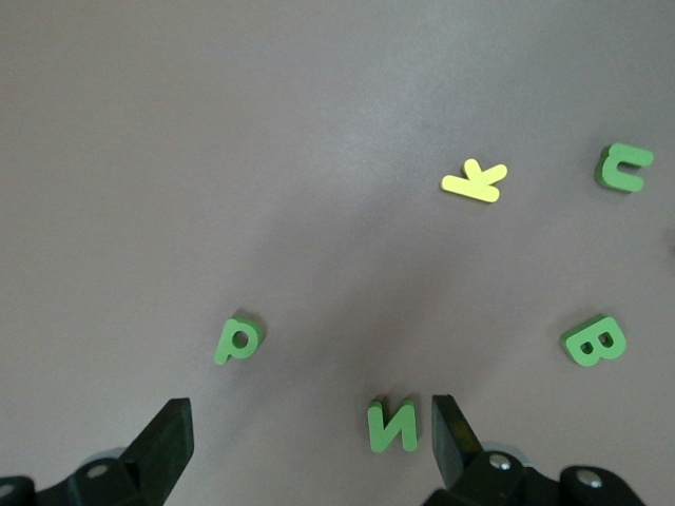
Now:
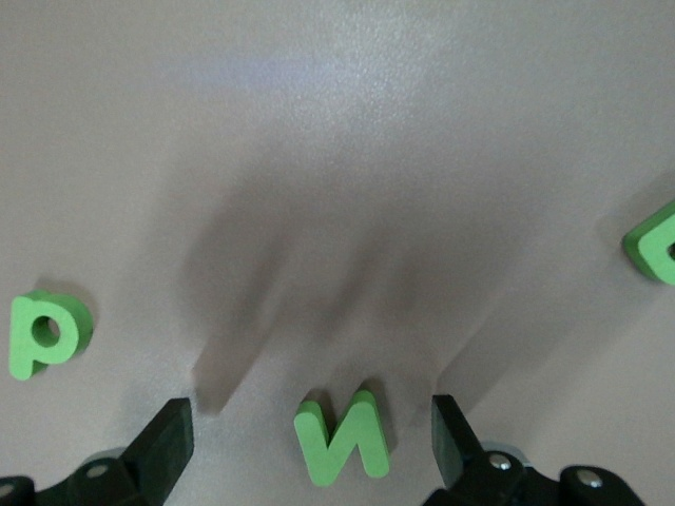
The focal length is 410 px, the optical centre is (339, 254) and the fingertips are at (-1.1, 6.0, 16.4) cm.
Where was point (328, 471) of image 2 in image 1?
[382, 443]
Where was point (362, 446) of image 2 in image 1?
[403, 431]
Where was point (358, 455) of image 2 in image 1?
[400, 436]
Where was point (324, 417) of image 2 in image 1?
[383, 412]
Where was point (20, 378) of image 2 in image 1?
[218, 363]
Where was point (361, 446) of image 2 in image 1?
[403, 431]
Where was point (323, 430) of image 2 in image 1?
[383, 418]
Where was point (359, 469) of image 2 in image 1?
[400, 445]
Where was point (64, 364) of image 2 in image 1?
[245, 359]
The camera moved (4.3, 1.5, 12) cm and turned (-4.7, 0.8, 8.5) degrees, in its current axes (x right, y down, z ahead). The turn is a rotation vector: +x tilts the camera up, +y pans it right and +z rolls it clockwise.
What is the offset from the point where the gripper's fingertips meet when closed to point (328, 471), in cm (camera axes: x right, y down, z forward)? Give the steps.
In image 1: (382, 443)
Lens distortion: small
With the camera's turn undone = (382, 443) rotated by (4.7, -0.8, -8.5) degrees = (399, 396)
Shift in y = 396 - 471 = -75 px
Pixels from centre = 396 - 254 = 142 px
Depth = (focal length * move down - pixels from centre * move ahead) / shift = (410 * 1.5 - 142 * 12) / (-75) = (615 - 1704) / (-75) = -1089 / (-75) = 14.5 cm
Right of the camera = (x - centre x) * depth / focal length = (328 - 339) * 14.5 / 410 = -0.4 cm
Down from the camera = (y - centre y) * depth / focal length = (471 - 254) * 14.5 / 410 = 7.7 cm
Offset = (right, down, depth) - fingertips = (-0.4, 7.7, 14.5) - (-1.1, 6.0, 16.4) = (0.7, 1.7, -1.9) cm
Between the fingers? maybe
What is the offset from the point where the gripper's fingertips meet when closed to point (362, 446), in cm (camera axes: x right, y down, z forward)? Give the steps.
In image 1: (403, 431)
Lens distortion: small
With the camera's turn undone = (403, 431) rotated by (4.7, -0.8, -8.5) degrees = (418, 382)
Shift in y = 382 - 446 = -64 px
Pixels from centre = 382 - 254 = 128 px
Depth = (focal length * move down - pixels from centre * move ahead) / shift = (410 * 1.5 - 128 * 12) / (-64) = (615 - 1536) / (-64) = -921 / (-64) = 14.4 cm
Right of the camera = (x - centre x) * depth / focal length = (362 - 339) * 14.4 / 410 = 0.8 cm
Down from the camera = (y - centre y) * depth / focal length = (446 - 254) * 14.4 / 410 = 6.7 cm
Offset = (right, down, depth) - fingertips = (0.8, 6.7, 14.4) - (-1.1, 6.0, 16.4) = (1.9, 0.7, -2.0) cm
Between the fingers? yes
